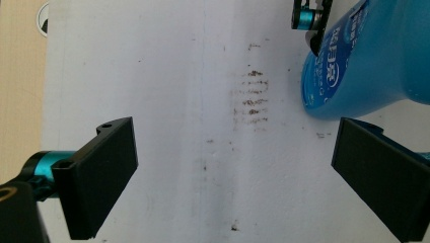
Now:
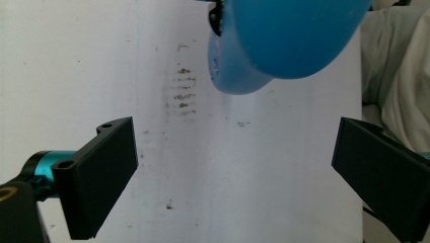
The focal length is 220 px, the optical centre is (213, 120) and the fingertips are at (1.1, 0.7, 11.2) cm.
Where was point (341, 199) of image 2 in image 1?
out of view
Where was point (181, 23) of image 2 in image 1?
[252, 21]
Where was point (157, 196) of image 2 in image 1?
[221, 215]
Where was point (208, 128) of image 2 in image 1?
[282, 138]
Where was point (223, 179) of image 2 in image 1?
[299, 199]
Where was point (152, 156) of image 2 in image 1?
[217, 168]
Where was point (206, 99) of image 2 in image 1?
[280, 106]
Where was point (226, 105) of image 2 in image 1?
[303, 113]
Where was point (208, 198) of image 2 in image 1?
[280, 221]
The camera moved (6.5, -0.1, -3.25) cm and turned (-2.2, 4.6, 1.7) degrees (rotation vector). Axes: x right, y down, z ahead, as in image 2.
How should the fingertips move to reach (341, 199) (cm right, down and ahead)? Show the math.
Match in image 1: out of view, so can't triangulate
Depth by eye ≈ 28.8 cm
Right of the camera ≈ 16.8 cm
Down from the camera ≈ 10.5 cm
Offset = (right, down, depth) - fingertips = (16.8, 10.5, 28.8) - (1.1, 0.7, 11.2) = (15.7, 9.8, 17.6) cm
If I closed now, would that point be between the fingertips? no
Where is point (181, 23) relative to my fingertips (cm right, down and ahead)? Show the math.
Match in image 1: (252, 21)
Lens distortion: small
With the camera's turn undone = (252, 21) rotated by (2.2, -4.6, -1.7) degrees = (231, 11)
Shift in x = 231 - 181 = 50 px
Pixels from centre = 231 - 213 = 18 px
Depth = (focal length × move right - pixels from centre × move ahead) / shift = (220 × 6.5 - 18 × (-3.25)) / 50 = (1430 - (-58.5)) / 50 = 1488.5 / 50 = 29.8 cm
Right of the camera ≈ -4.5 cm
Down from the camera ≈ -13.2 cm
Offset = (right, down, depth) - fingertips = (-4.5, -13.2, 29.8) - (1.1, 0.7, 11.2) = (-5.6, -13.9, 18.6) cm
If I closed now, would that point be between the fingertips? no
